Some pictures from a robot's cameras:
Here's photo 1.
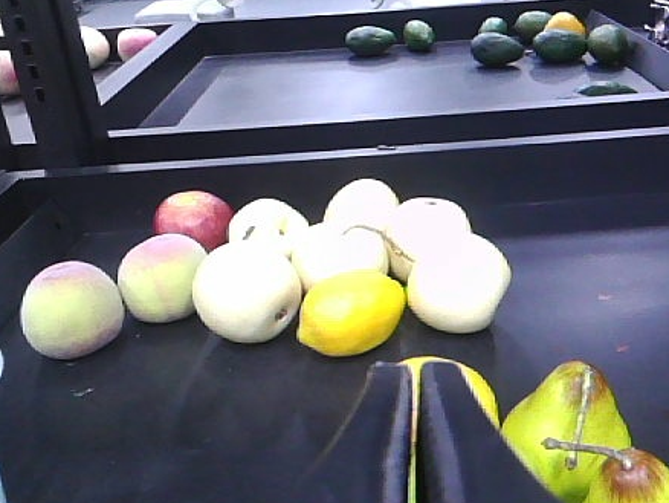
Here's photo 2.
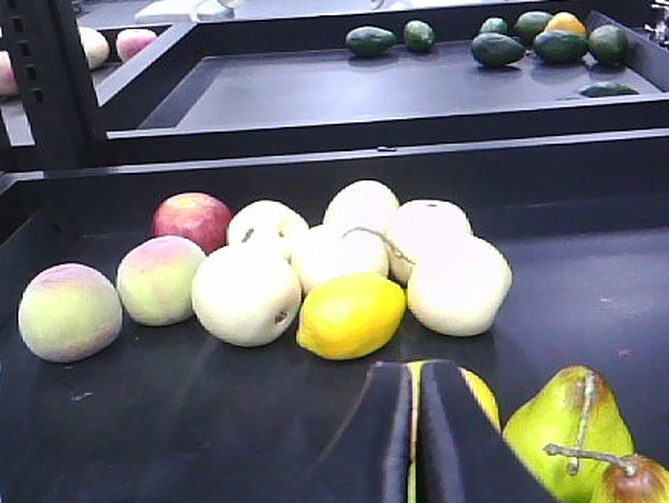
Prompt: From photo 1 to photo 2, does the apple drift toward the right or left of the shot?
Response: right

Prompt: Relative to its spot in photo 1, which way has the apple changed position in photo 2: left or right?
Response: right

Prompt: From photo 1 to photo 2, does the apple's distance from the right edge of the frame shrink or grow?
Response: shrink

